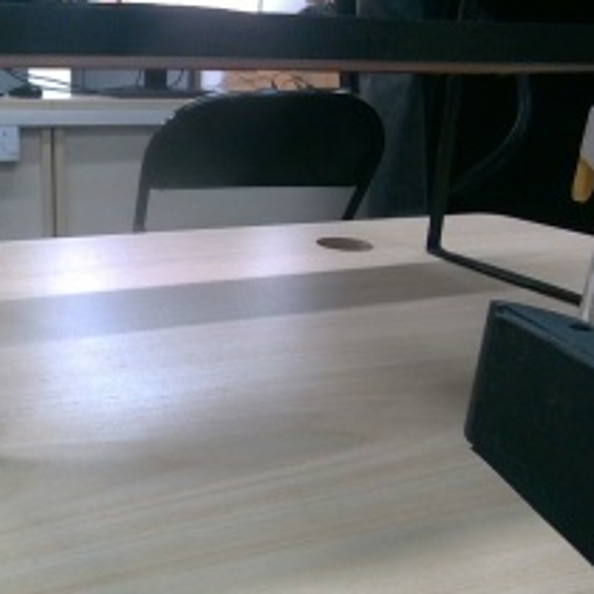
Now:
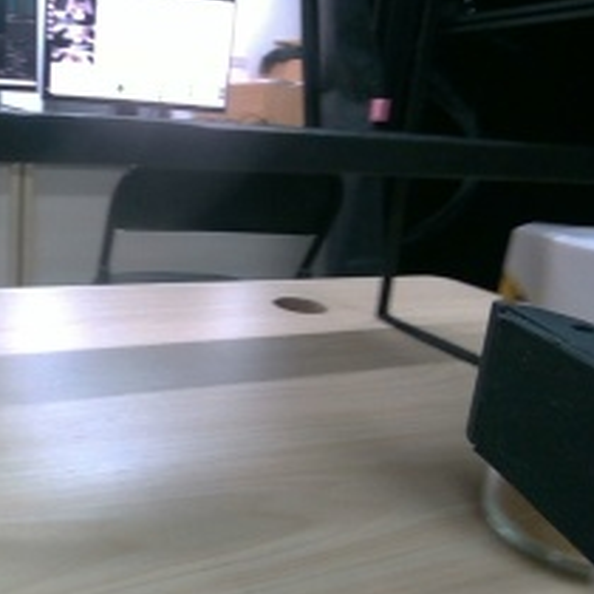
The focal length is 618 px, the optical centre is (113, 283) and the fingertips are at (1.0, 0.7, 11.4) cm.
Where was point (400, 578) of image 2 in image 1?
[466, 489]
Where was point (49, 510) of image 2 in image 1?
[91, 432]
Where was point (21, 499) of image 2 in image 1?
[62, 422]
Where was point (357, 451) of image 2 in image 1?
[413, 372]
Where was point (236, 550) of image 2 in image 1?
[287, 465]
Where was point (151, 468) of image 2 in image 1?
[196, 392]
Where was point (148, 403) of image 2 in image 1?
[190, 334]
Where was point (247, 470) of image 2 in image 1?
[296, 393]
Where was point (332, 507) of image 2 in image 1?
[389, 424]
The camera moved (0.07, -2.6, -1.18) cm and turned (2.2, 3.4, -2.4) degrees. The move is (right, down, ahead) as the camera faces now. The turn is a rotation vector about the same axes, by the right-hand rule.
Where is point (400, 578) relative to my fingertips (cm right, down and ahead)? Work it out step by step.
Match in image 1: (466, 489)
Lens distortion: small
Without the rotation = (466, 489) rotated by (-2.2, -3.4, 2.4) degrees = (414, 523)
Parallax in y = 523 - 578 = -55 px
Pixels from centre = 523 - 283 = 240 px
Depth = (focal length × move down - pixels from centre × move ahead) / parallax = (618 × (-2.6) - 240 × (-1.18)) / (-55) = (-1606.8 - (-283.2)) / (-55) = -1323.6 / (-55) = 24.1 cm
Right of the camera ≈ 11.4 cm
Down from the camera ≈ 11.7 cm
Offset = (right, down, depth) - fingertips = (11.4, 11.7, 24.1) - (1.0, 0.7, 11.4) = (10.4, 11.0, 12.7) cm
Between the fingers? no
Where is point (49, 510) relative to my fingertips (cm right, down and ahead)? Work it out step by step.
Match in image 1: (91, 432)
Lens distortion: small
Without the rotation = (91, 432) rotated by (-2.2, -3.4, 2.4) degrees = (47, 456)
Parallax in y = 456 - 510 = -54 px
Pixels from centre = 456 - 283 = 173 px
Depth = (focal length × move down - pixels from centre × move ahead) / parallax = (618 × (-2.6) - 173 × (-1.18)) / (-54) = (-1606.8 - (-204.14)) / (-54) = -1402.66 / (-54) = 26.0 cm
Right of the camera = (x - centre x) × depth / focal length = (49 - 113) × 26.0 / 618 = -2.7 cm
Down from the camera = (y - centre y) × depth / focal length = (510 - 283) × 26.0 / 618 = 9.6 cm
Offset = (right, down, depth) - fingertips = (-2.7, 9.6, 26.0) - (1.0, 0.7, 11.4) = (-3.7, 8.9, 14.6) cm
Between the fingers? no
